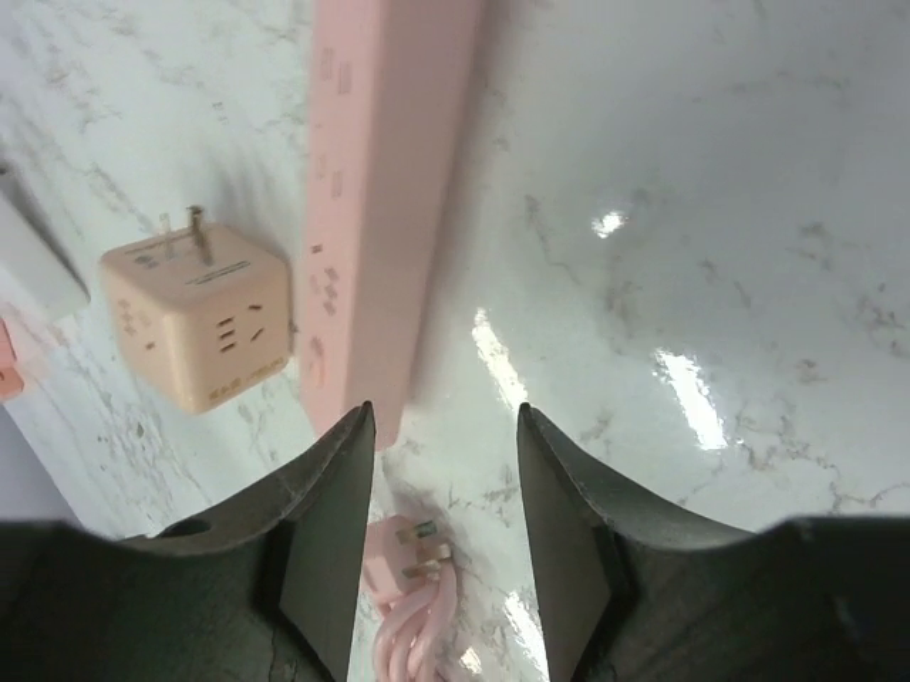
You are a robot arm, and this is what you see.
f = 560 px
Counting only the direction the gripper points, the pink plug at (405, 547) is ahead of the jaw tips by 0.4 in.
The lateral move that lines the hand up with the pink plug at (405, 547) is 0.7 in to the left.
